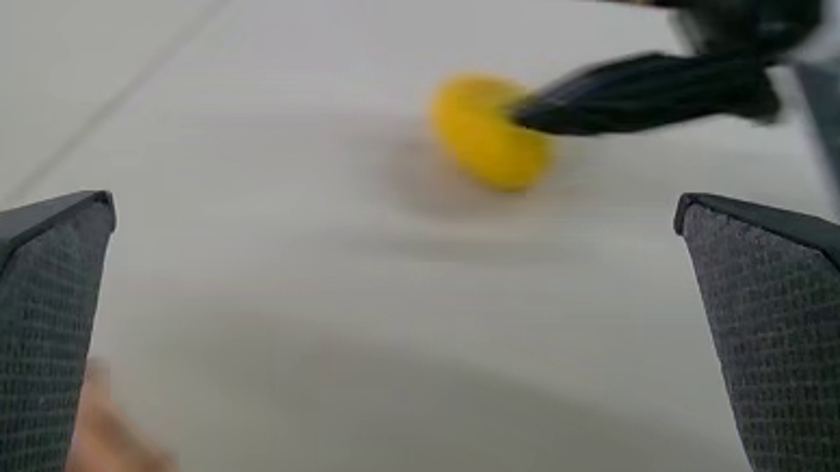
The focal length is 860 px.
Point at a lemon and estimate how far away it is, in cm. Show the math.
Position in the image: (486, 128)
Edge pixels: (463, 75), (514, 192)
Span in pixels = sqrt((514 - 463)^2 + (192 - 75)^2) = 128 px
Real span ≈ 6.4 cm
Distance from the camera = focal length * real span / span in pixels = 860 * 6.4 / 128 = 43.0 cm
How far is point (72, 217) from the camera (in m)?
0.092
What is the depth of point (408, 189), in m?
0.408
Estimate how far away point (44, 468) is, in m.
0.080
